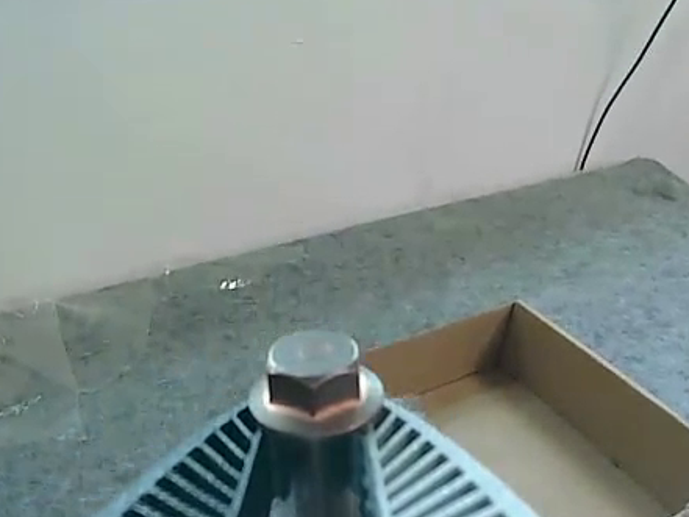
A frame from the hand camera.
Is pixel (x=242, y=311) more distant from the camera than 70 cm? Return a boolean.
False

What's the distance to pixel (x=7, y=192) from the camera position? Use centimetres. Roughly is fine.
45 cm from the camera.

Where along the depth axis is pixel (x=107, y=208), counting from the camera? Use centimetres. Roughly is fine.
49 cm.

